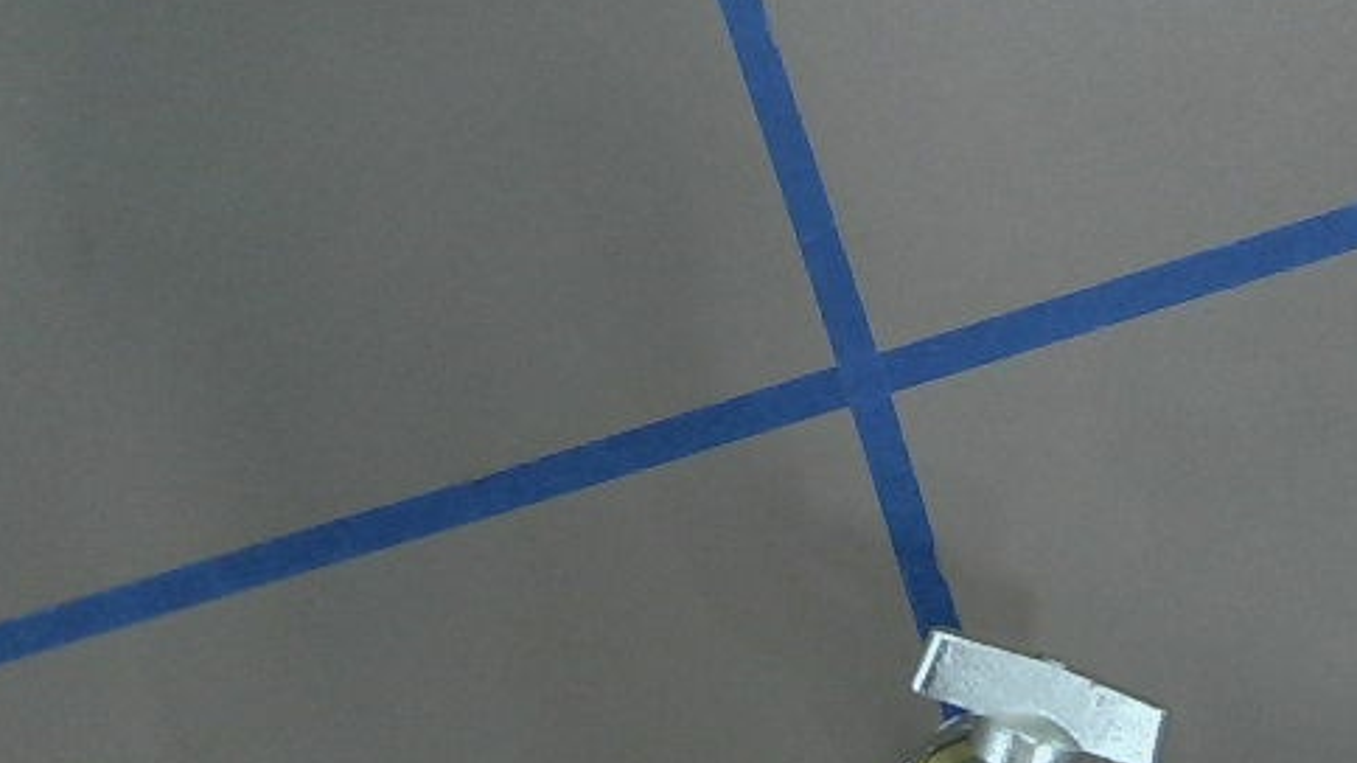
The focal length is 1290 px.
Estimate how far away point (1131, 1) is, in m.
0.307
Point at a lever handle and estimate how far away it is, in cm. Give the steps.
Position in the image: (1041, 702)
Opposite edges: (924, 657), (1160, 738)
Size in pixels = sqrt((1160 - 924)^2 + (738 - 657)^2) = 250 px
True size ≈ 4.8 cm
Depth = focal length * true size / size in pixels = 1290 * 4.8 / 250 = 24.8 cm
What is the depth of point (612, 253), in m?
0.315
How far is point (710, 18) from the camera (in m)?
0.315
